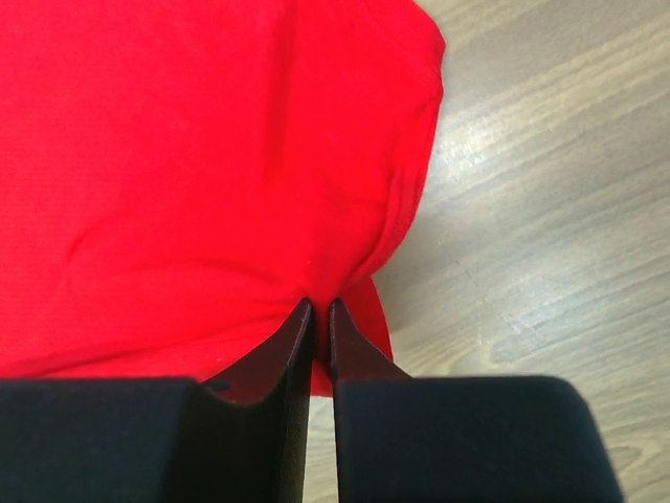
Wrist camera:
Measured from the camera, the cloth near 200,157 is 9.3 in away.
I need to move sideways to line up with the cloth near 200,157, and the move is 2.8 in left.
